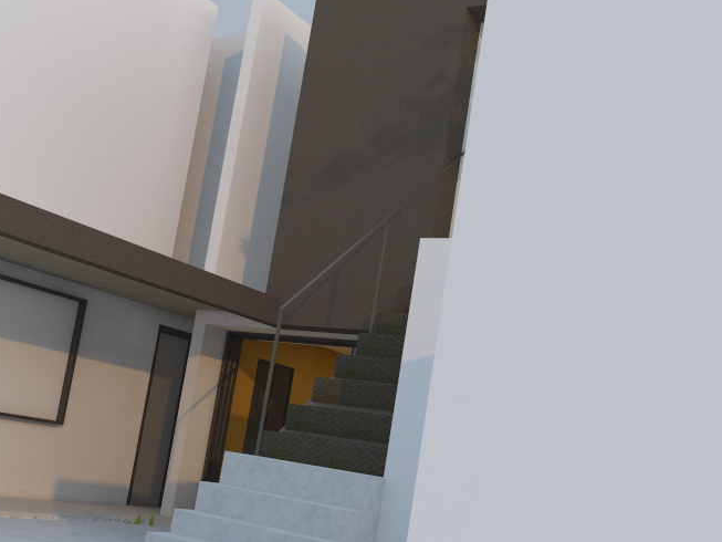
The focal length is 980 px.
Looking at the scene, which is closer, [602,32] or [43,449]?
[602,32]

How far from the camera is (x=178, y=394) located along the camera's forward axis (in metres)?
11.2

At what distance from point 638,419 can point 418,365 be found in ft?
15.8

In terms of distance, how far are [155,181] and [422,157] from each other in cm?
334

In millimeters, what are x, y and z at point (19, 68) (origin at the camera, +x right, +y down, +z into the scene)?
(-3212, -1902, 9218)

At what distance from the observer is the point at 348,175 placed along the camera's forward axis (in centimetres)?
933

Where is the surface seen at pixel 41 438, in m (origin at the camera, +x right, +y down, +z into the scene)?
(-3.16, 1.65, 9.47)

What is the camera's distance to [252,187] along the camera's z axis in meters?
10.9

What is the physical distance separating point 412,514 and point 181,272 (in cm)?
719

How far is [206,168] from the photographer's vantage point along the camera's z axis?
1195cm

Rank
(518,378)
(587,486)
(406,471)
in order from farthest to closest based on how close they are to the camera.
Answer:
(406,471) → (518,378) → (587,486)

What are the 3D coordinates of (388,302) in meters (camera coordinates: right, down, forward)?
(0.25, 0.28, 8.74)

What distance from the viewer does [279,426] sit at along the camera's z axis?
11.4m

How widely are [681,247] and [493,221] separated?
26cm

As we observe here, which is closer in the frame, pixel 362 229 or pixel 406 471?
pixel 406 471

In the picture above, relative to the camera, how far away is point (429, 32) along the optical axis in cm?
924

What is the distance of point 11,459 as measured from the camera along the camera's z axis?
9170 millimetres

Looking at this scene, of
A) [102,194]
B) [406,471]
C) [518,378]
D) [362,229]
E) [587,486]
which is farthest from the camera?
[102,194]

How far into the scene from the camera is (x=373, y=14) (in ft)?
31.7

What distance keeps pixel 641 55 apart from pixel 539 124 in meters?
0.15

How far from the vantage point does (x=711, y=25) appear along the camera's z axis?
4.11 ft

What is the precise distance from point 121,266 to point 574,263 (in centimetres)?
681
